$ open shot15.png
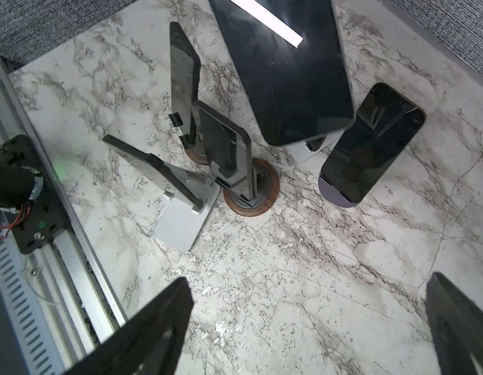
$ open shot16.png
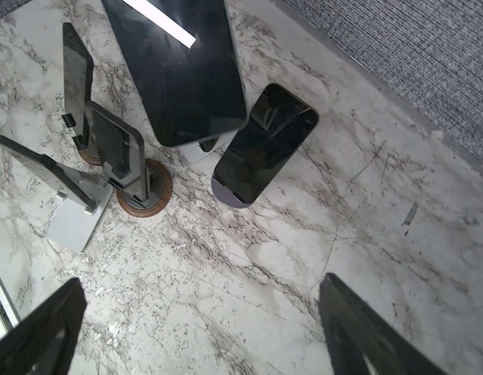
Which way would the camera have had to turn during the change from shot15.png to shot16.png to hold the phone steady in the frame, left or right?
left

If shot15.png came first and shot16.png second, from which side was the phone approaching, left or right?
right

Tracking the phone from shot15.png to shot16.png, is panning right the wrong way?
yes

